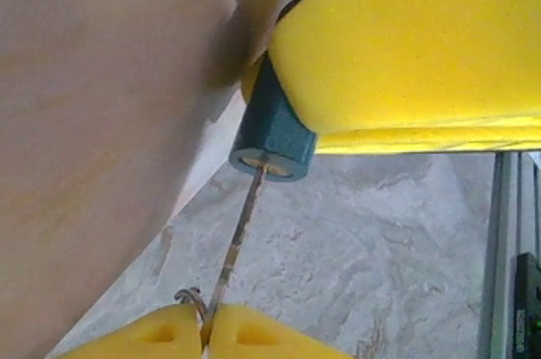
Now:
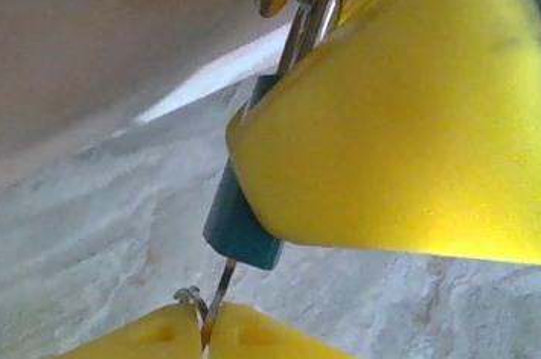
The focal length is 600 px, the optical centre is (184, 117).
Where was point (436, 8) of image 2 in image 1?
moved
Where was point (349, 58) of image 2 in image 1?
moved
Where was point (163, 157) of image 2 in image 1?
hidden
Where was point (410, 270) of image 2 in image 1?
out of view
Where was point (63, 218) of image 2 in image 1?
out of view
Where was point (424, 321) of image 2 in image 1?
out of view
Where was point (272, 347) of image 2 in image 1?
on the gripper
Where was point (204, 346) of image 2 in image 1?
on the gripper
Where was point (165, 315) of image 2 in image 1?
on the gripper
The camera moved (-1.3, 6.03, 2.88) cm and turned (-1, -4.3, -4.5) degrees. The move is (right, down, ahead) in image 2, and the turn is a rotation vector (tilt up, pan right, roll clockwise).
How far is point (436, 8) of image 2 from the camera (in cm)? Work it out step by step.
Match in image 1: it moved, so can't triangulate
Depth ≈ 5.0 cm
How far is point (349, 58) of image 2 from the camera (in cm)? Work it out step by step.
Match in image 1: it moved, so can't triangulate
Depth ≈ 5.8 cm
